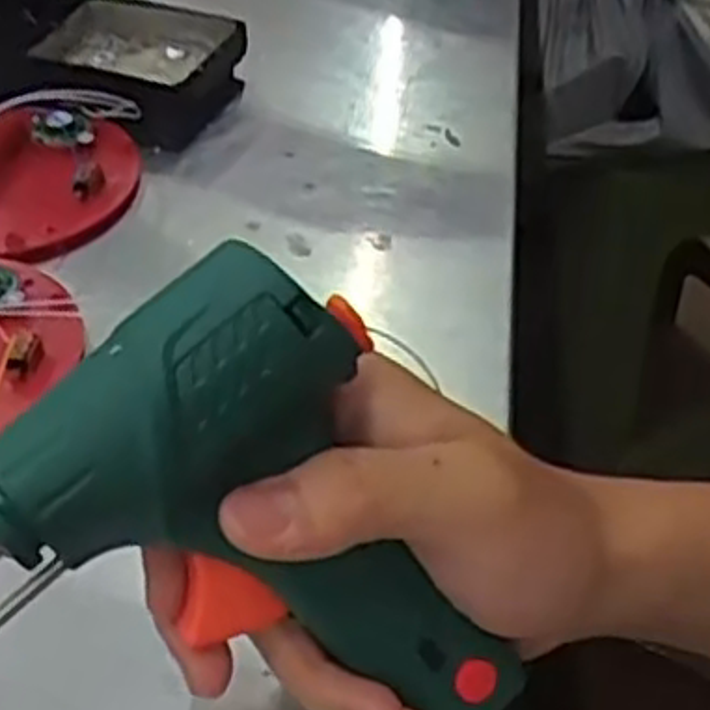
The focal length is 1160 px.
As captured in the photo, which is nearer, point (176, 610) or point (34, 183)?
point (176, 610)

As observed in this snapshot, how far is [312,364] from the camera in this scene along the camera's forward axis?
257 mm

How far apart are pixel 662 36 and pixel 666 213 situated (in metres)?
0.225

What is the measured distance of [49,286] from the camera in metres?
0.477

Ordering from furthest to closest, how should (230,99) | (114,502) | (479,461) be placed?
(230,99) > (479,461) > (114,502)

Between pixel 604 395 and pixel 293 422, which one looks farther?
pixel 604 395

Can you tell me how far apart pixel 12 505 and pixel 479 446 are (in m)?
0.111

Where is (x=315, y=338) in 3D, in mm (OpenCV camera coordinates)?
(-9, -4, 255)

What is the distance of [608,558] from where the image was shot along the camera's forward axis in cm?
29.9

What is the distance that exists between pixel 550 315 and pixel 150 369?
44.09 inches

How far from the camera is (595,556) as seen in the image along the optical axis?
0.964ft

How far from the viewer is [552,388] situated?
4.883ft

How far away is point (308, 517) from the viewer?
255 millimetres

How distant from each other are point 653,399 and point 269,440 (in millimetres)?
1417

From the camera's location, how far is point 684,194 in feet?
3.756

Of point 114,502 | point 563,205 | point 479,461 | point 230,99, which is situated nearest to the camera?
point 114,502

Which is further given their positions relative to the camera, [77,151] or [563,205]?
[563,205]

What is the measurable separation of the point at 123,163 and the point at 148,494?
33.7cm

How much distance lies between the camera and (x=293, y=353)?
254 millimetres

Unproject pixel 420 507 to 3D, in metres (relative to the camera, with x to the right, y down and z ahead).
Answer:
(0.015, 0.035, 0.262)

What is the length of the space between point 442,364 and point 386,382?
163 millimetres

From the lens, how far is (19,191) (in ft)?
1.718

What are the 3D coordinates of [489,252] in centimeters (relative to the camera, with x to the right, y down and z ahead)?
(5.4, -4.1, 47.6)
